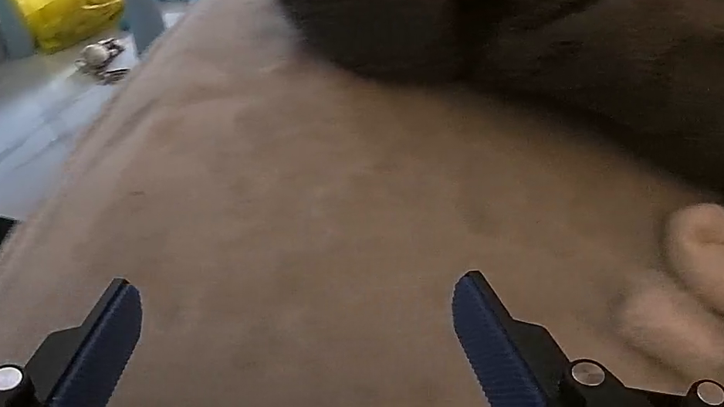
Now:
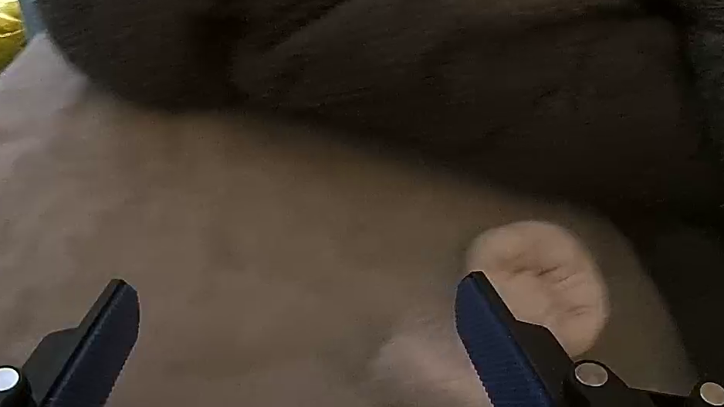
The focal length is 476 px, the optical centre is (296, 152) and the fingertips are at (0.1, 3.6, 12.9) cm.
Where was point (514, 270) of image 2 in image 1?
[704, 240]
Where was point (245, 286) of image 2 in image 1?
[499, 251]
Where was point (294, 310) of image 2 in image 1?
[547, 272]
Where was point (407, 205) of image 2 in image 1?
[613, 183]
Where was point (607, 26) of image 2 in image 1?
out of view
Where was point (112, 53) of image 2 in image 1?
[376, 16]
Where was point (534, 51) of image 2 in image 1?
[722, 62]
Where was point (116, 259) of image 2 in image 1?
[378, 223]
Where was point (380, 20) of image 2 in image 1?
[630, 20]
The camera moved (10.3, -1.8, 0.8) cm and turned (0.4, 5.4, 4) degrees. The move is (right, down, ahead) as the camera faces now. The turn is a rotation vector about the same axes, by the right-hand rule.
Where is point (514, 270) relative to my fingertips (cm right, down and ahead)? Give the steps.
Match in image 1: (704, 240)
Lens distortion: too large to triangulate
Estimated depth: about 18.3 cm
Right of the camera: about 9.3 cm
Down from the camera: about 5.0 cm
From the fingertips = (right, down, depth) - fingertips = (9.3, 5.0, 18.3) - (0.1, 3.6, 12.9) = (9.2, 1.4, 5.4) cm
Between the fingers? no
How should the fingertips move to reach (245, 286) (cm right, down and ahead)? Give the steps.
Match in image 1: (499, 251)
Lens distortion: too large to triangulate
Estimated depth: about 20.1 cm
Right of the camera: about -2.2 cm
Down from the camera: about 5.9 cm
From the fingertips = (right, down, depth) - fingertips = (-2.2, 5.9, 20.1) - (0.1, 3.6, 12.9) = (-2.3, 2.3, 7.2) cm
Between the fingers? no
